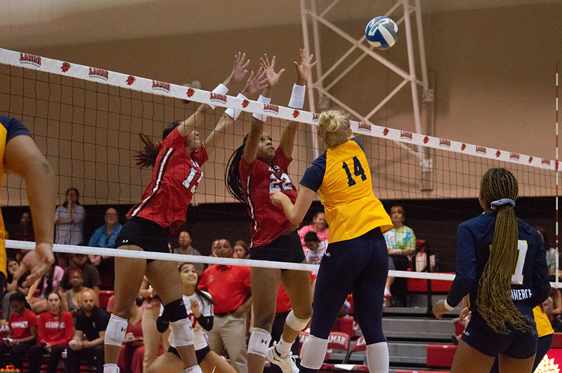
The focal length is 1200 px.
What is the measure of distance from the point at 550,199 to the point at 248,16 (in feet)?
23.8

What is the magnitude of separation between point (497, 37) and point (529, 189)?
3014 millimetres

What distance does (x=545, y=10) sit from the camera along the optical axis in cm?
2125

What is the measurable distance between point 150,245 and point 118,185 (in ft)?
52.3

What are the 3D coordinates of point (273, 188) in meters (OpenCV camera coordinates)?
(-0.06, 0.01, 9.93)

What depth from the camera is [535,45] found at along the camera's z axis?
21391 millimetres

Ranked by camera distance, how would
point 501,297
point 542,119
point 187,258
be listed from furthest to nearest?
1. point 542,119
2. point 187,258
3. point 501,297

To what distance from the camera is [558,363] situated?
469 inches

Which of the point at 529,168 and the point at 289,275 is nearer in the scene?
the point at 289,275

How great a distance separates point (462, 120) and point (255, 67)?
4.43 meters

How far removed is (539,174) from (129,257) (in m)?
13.8

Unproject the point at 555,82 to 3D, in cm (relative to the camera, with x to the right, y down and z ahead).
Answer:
(481, -183, 2109)

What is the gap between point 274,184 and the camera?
995cm

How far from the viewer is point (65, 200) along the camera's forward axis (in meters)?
22.0

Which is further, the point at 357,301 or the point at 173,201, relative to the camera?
the point at 173,201

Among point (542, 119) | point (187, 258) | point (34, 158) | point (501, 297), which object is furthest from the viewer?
point (542, 119)

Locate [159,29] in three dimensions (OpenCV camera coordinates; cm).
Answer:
(-252, -325, 2487)

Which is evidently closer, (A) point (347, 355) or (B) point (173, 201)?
(B) point (173, 201)

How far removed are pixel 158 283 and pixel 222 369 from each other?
381 cm

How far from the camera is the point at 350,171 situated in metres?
7.92

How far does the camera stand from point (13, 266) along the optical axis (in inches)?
727

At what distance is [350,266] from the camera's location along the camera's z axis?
7617mm

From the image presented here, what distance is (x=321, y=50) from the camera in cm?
2320
